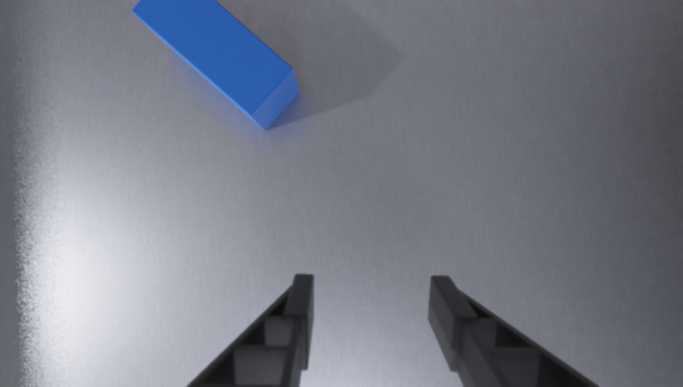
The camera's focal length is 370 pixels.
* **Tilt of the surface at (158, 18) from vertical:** 90°
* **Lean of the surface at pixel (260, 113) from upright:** 0°
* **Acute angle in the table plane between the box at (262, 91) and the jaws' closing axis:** 40°
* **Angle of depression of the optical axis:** 88°
